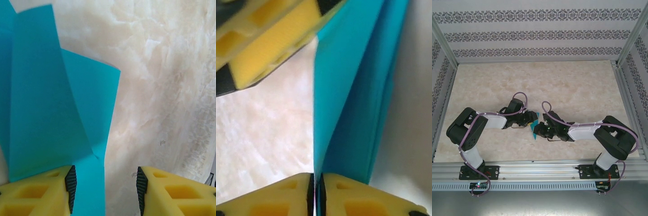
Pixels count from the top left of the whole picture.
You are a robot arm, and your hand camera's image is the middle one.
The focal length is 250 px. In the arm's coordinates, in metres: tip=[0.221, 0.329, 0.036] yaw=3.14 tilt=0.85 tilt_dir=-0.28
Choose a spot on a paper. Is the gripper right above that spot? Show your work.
Paper: pixel (364, 88)
Going straight down, the gripper lands at: (343, 170)
Gap right in the image ≈ 0.003 m
Gap up in the image ≈ 0.034 m
Image right, in the arm's axes = (cos(yaw), sin(yaw)) = (cos(3.14), sin(3.14)) = (-1.000, 0.002)
Image up, in the arm's axes = (-sin(yaw), cos(yaw)) = (-0.002, -1.000)
Move = gap right · image right + gap up · image up = 0.003 · (-1.000, 0.002) + 0.034 · (-0.002, -1.000) = (-0.003, -0.034) m
Goal = tip + move = (0.221, 0.329) + (-0.003, -0.034) = (0.218, 0.295) m
Distance to move = √((-0.003)² + (-0.034)²) = 0.034 m
Lined up (within 0.02 m)? 0.034 ≥ 0.02, so no
